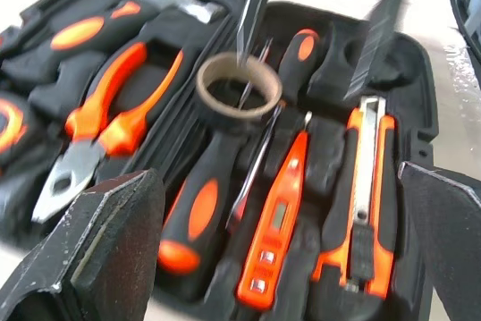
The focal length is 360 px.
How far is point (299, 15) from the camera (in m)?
0.275
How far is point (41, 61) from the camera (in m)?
0.208
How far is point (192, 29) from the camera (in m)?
0.252
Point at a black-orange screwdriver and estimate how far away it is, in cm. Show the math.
Position in the image: (350, 278)
Endpoints: (331, 207), (396, 222)
Span in pixels = √((396 - 331)² + (222 - 207)²) = 67 px
Real span ≈ 3.3 cm
Distance from the camera = focal length × real span / span in pixels = 360 × 3.3 / 67 = 17.7 cm
